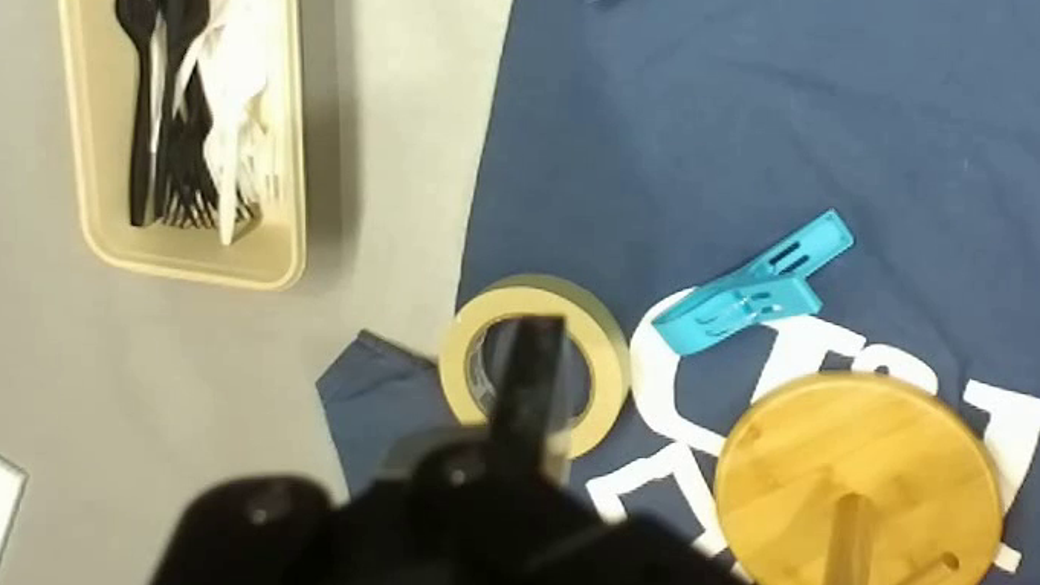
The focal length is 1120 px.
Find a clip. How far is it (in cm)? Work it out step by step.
Pixel: (750, 287)
Endpoints: (671, 347), (851, 245)
Span in the image = sqrt((851 - 671)**2 + (347 - 245)**2) = 207 px
Real span ~ 12.0 cm
Distance from the camera = focal length * real span / span in the image = 1120 * 12.0 / 207 = 64.9 cm
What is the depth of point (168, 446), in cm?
79.3
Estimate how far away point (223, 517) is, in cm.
10.5
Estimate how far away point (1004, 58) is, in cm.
56.2
